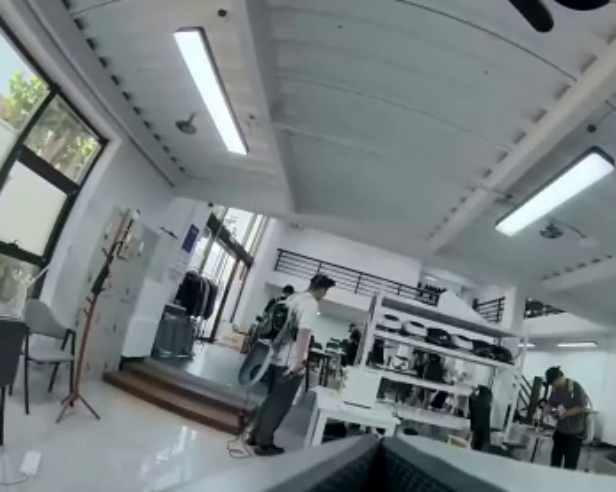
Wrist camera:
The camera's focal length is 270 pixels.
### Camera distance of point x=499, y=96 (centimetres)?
139.1

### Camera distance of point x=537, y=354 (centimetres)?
473.8

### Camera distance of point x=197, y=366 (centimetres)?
392.8

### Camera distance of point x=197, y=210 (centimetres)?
482.3

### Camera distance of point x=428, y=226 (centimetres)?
318.8

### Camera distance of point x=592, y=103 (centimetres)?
90.9

